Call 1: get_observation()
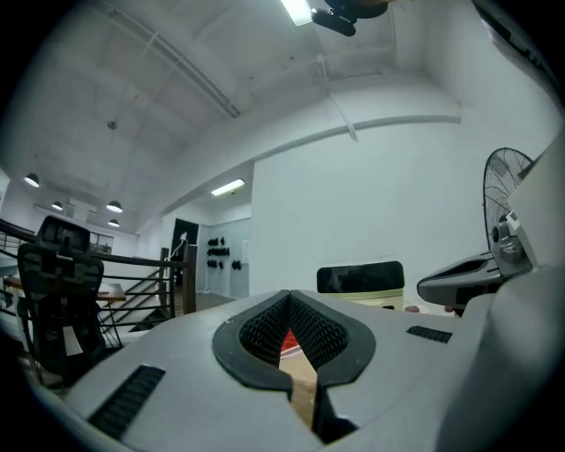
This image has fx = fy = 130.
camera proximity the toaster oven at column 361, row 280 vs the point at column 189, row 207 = toaster oven at column 361, row 280
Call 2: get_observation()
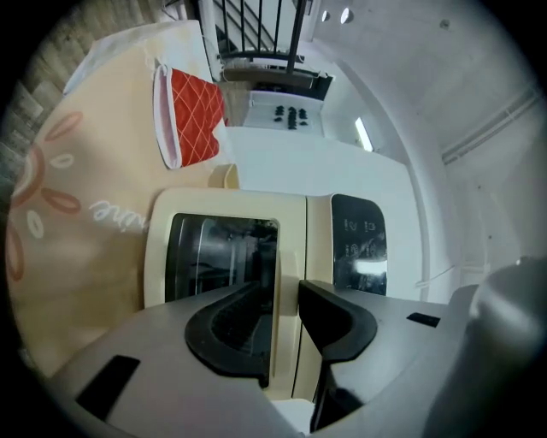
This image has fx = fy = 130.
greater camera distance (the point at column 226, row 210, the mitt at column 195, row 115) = mitt at column 195, row 115
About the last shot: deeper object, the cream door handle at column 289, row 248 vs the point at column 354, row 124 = point at column 354, row 124
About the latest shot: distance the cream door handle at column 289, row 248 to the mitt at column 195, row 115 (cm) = 21
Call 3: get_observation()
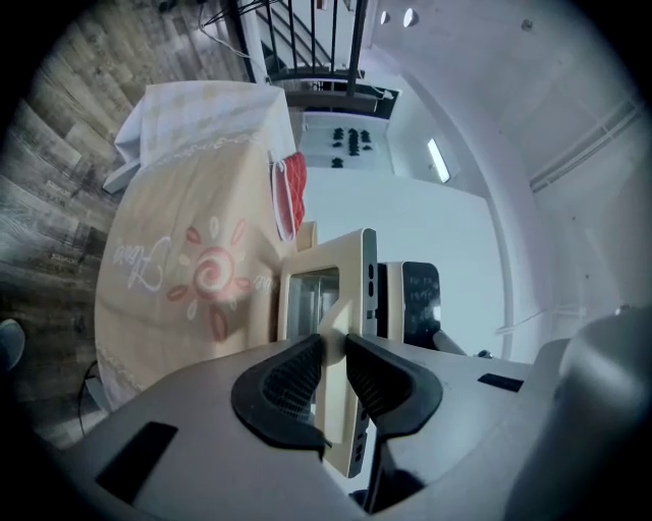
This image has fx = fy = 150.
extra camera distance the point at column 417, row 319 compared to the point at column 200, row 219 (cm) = 9
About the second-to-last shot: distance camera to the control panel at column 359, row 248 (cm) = 11
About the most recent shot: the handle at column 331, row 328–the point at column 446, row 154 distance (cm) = 369
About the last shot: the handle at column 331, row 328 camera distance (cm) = 10
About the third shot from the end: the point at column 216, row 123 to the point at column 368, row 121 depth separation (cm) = 118
